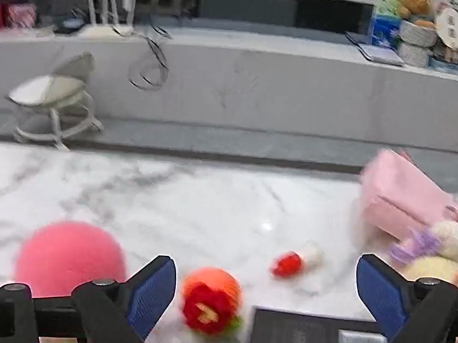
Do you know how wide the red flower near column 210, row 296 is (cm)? 4.2 cm.
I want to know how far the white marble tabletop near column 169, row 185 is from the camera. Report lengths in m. 0.438 m.
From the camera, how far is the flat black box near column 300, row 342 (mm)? 229 mm.
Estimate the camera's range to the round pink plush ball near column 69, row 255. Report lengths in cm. 22.3 cm.
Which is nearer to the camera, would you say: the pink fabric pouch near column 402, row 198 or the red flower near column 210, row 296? The red flower.
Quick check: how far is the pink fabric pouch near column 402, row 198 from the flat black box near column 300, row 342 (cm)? 17.9 cm.
